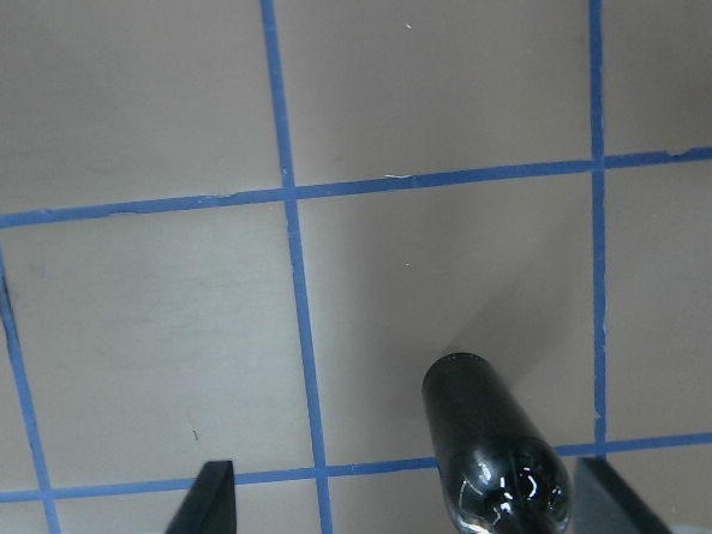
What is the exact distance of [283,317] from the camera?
0.454m

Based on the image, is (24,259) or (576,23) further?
(24,259)

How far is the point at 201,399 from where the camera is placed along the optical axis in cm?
46.7

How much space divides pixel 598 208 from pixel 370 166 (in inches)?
7.20

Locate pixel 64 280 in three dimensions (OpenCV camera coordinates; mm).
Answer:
(-235, 11, 449)

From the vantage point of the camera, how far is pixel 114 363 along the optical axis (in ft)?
1.514

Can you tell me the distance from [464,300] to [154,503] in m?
0.321

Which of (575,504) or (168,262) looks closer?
(575,504)

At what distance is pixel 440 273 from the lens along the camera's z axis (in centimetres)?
44.7

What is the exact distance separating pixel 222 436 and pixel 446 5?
15.26 inches

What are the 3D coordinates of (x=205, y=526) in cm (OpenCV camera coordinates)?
(-3.2, 5.6, 11.9)

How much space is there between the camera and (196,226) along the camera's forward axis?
44.1cm

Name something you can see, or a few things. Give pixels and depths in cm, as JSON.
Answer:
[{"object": "bottle", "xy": [492, 465], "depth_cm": 30.4}]

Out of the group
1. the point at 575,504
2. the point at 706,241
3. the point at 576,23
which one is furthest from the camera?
the point at 706,241

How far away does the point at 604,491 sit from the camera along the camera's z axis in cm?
12.8

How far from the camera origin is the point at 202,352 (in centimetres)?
45.9

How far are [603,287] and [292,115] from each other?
0.283 metres

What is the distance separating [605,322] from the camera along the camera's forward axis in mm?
453
